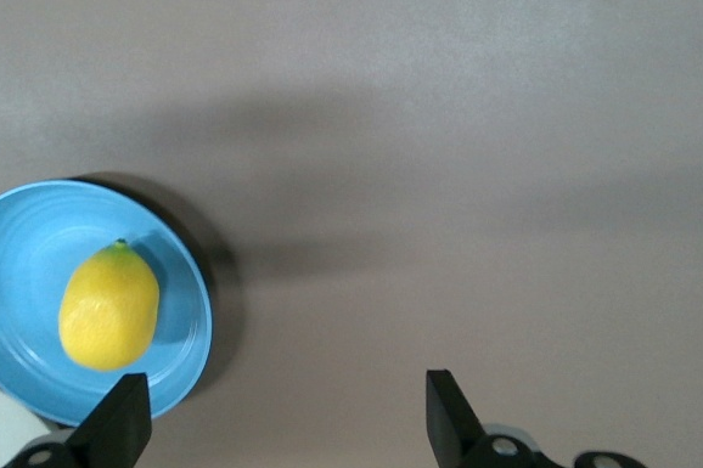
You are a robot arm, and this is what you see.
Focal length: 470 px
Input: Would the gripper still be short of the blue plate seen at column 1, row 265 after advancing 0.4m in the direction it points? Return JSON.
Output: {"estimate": false}
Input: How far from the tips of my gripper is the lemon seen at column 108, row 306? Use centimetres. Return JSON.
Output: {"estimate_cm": 18.4}
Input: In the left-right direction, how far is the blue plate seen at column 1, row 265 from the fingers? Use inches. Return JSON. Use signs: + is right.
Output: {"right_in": -9.0}
